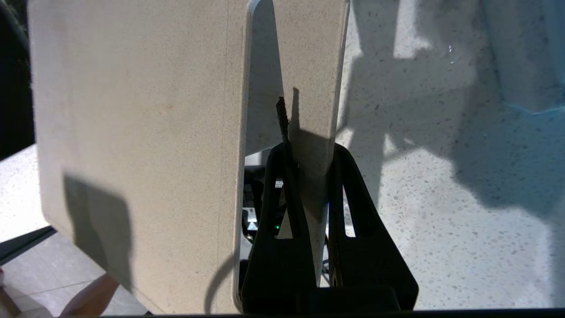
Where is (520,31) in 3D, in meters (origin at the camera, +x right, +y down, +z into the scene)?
(0.139, -0.075, 0.161)

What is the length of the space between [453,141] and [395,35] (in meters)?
0.09

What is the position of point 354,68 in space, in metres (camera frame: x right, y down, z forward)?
(0.056, -0.070, 0.216)

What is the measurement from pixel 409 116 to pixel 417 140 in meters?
0.02

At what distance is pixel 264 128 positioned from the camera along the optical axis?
24.0 cm

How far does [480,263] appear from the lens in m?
0.25

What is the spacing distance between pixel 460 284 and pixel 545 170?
0.12 meters

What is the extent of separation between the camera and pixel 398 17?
19.7 cm

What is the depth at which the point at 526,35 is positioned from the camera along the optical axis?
0.16 m

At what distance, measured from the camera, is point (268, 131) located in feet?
0.79

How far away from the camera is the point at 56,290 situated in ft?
6.97

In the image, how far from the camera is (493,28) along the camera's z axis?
0.18 meters

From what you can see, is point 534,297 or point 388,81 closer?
point 388,81

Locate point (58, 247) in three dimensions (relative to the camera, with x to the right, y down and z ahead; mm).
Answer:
(-1583, 621, 1988)

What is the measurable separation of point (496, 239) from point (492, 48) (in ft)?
0.51

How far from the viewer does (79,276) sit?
1.98 metres

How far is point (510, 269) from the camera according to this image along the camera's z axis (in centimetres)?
24.2

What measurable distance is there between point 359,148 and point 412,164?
4.5cm

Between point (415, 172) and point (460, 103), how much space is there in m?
0.06
